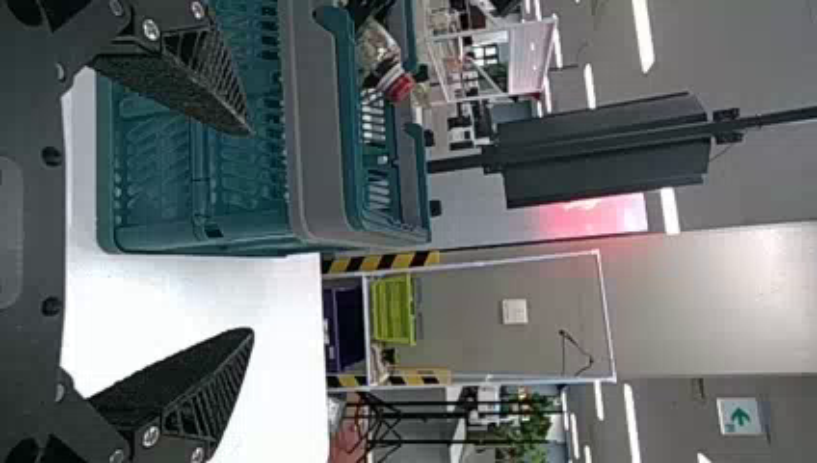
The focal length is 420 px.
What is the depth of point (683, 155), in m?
1.467
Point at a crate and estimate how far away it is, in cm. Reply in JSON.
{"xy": [307, 188], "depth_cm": 31.3}
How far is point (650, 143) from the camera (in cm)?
143.5
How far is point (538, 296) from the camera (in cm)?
219.0
